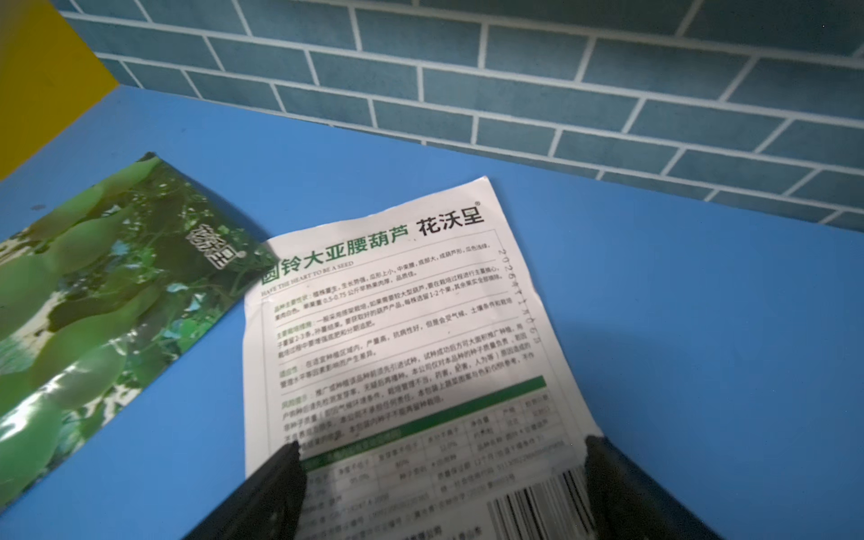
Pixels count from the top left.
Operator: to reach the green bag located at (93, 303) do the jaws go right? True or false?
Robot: False
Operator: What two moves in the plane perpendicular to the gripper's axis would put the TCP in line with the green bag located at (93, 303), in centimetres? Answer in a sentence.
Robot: The sideways and vertical offset from the gripper's axis to the green bag located at (93, 303) is 13.8 cm left and 2.6 cm up.
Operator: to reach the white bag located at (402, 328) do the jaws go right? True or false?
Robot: False
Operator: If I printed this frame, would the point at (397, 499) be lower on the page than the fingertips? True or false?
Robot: True.
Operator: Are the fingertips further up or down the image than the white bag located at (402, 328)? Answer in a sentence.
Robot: The fingertips are further down in the image.
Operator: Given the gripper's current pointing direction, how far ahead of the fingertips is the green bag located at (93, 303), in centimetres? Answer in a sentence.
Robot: Along where the gripper points, the separation between its tips and the green bag located at (93, 303) is 4.1 cm.
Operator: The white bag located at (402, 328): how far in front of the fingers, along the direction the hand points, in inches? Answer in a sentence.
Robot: To be level with the white bag located at (402, 328), the gripper must still advance 1.5 in.
